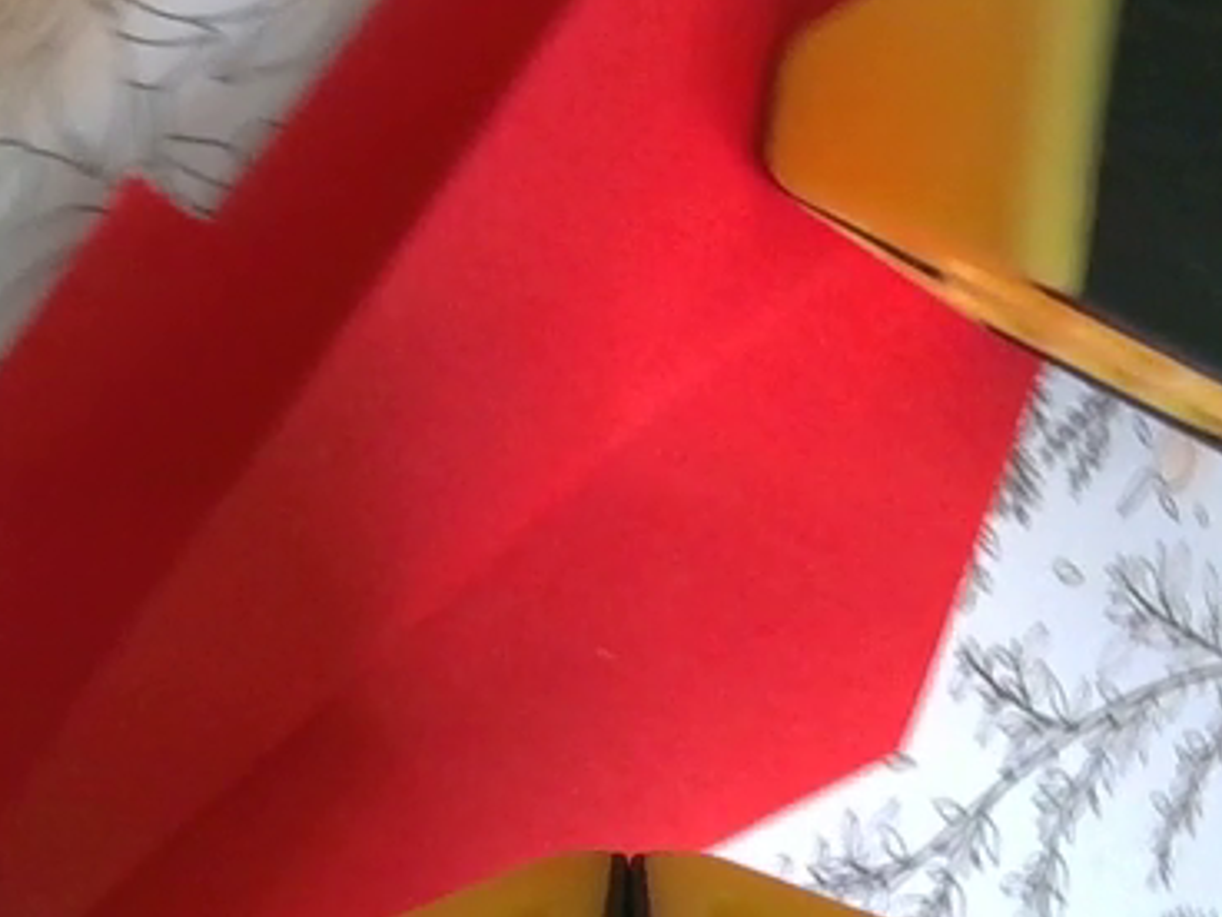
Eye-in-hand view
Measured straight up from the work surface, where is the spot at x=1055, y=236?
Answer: 3.8 cm
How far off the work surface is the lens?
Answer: 10.3 cm
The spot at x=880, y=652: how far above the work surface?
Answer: 0.0 cm
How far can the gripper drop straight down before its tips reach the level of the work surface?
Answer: 3.1 cm
